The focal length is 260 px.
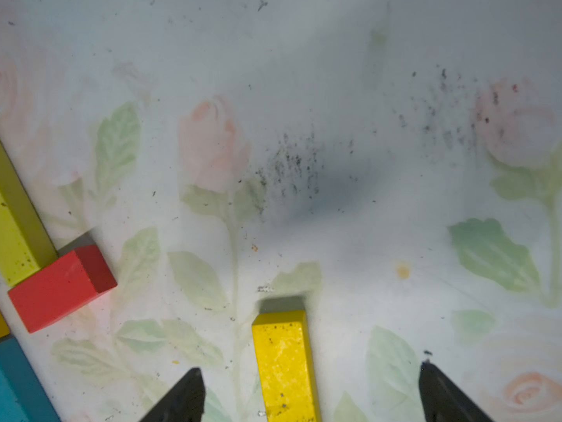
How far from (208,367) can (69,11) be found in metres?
0.22

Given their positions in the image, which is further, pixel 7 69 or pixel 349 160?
pixel 7 69

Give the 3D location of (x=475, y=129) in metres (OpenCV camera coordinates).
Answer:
(0.100, -0.038, 0.128)

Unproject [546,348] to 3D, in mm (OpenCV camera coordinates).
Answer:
(142, 68, 126)

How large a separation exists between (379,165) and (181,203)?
0.12 metres

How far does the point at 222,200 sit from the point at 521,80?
16.6cm

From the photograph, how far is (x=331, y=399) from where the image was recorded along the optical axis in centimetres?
15.5

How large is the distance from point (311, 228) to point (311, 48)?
3.56 inches

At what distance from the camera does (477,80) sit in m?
0.13

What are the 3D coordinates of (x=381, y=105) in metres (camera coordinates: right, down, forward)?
(0.054, -0.051, 0.137)

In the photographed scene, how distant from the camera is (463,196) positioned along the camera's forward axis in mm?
131

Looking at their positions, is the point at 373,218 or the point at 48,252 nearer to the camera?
the point at 373,218

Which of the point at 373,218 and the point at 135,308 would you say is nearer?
the point at 373,218

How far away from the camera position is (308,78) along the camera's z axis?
0.473ft

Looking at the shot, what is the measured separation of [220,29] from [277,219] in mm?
103

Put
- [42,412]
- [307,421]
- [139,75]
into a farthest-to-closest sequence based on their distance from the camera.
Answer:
[42,412] → [139,75] → [307,421]

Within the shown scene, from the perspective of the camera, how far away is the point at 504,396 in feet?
0.43

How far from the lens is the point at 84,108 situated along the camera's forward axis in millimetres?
176

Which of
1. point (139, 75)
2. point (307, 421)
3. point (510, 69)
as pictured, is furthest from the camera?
point (139, 75)

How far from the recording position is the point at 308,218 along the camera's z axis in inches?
5.90

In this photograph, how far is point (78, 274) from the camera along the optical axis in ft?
0.55

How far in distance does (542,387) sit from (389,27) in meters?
0.20

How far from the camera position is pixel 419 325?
140 mm
